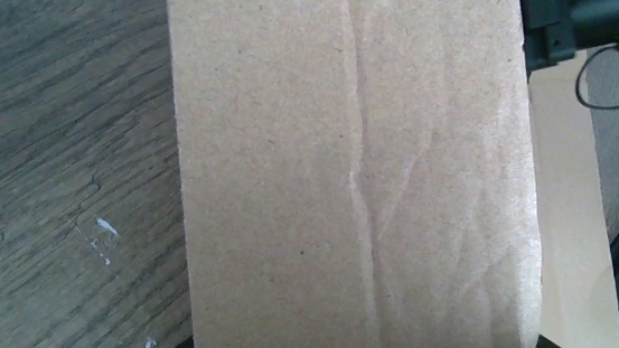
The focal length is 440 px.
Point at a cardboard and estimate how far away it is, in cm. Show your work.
Location: (352, 84)
Edges: (183, 204), (533, 180)
Size in the image = sqrt((533 - 183)**2 + (204 - 180)**2) = 351 px
True size ~ 5.9 cm
Distance = focal length * true size / size in the image = 440 * 5.9 / 351 = 7.4 cm
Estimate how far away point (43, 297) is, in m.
0.206
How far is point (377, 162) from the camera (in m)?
0.074
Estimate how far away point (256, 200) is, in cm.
7.2
